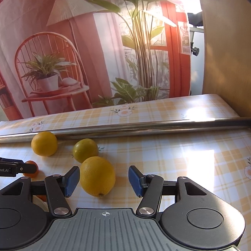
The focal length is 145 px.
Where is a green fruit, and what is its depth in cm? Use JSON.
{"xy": [85, 150], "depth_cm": 25.3}
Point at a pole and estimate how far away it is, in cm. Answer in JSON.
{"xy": [149, 128], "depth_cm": 28.0}
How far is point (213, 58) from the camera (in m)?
0.321
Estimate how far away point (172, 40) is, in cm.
45.1
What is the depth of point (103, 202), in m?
0.207
